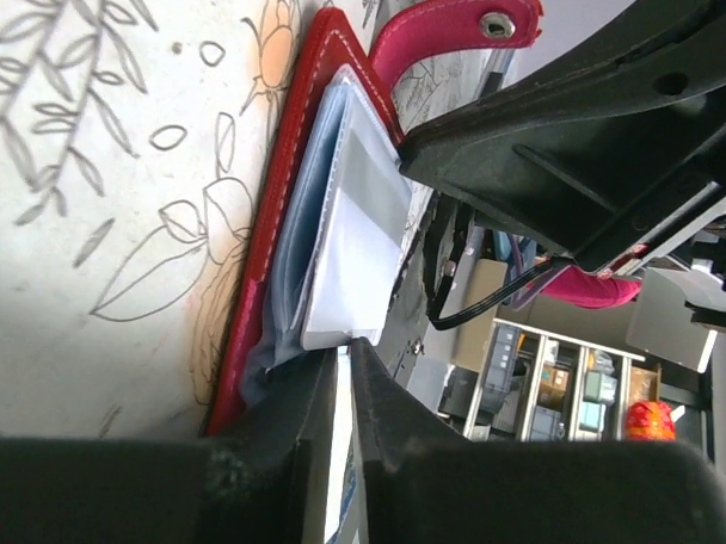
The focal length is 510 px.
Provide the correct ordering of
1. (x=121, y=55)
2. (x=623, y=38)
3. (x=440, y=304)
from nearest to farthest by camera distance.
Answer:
(x=121, y=55) → (x=623, y=38) → (x=440, y=304)

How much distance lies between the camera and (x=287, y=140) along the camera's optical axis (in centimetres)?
10.3

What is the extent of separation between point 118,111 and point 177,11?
1.7 cm

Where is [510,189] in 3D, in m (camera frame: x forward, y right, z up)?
(0.177, 0.050, 0.028)

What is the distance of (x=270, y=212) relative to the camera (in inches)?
4.06

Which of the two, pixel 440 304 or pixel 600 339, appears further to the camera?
pixel 600 339

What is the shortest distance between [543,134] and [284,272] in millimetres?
102

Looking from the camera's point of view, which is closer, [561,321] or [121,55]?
[121,55]

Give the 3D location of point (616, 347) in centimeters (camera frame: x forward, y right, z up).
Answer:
(431.1, 212.0, -63.5)

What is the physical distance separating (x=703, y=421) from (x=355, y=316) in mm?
4736

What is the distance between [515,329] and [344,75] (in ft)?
14.800

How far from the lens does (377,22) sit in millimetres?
143

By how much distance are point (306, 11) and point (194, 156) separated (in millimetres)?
44

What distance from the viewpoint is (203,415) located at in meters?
0.102

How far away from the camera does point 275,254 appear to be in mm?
106

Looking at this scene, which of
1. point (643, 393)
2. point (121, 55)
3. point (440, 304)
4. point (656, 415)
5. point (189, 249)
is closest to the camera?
point (121, 55)

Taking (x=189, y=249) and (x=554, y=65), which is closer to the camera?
(x=189, y=249)

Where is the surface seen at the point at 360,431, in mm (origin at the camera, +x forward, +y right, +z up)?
(81, -1, -25)

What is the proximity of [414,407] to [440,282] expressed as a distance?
9.33 inches

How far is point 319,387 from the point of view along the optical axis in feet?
0.329

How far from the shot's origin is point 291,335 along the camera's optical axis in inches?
4.36

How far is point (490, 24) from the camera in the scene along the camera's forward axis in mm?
135

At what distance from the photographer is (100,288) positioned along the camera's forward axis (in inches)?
2.63
